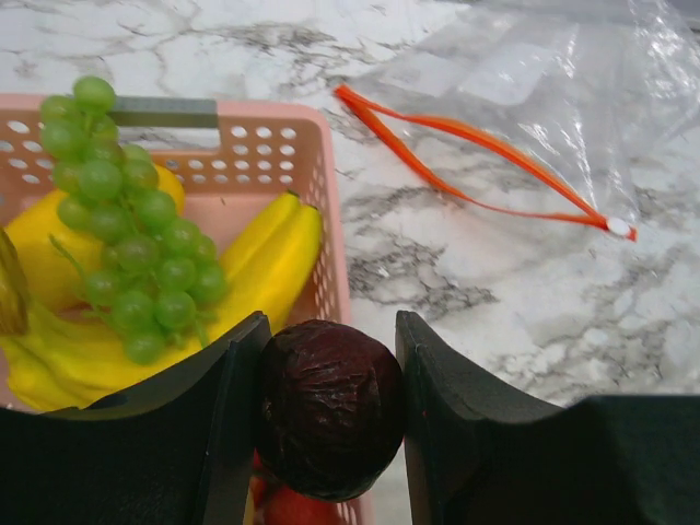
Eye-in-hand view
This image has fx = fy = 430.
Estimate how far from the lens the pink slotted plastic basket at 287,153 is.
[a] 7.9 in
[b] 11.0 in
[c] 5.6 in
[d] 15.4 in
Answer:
b
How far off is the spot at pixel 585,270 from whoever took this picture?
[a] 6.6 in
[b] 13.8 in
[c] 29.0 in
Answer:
b
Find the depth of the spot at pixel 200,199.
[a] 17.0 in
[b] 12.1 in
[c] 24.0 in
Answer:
b
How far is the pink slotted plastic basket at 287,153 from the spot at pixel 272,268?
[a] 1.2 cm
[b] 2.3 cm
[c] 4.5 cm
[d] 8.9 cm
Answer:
d
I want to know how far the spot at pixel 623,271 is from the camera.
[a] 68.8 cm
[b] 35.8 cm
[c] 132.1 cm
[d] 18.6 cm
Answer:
b
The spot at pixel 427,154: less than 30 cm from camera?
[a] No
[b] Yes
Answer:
a
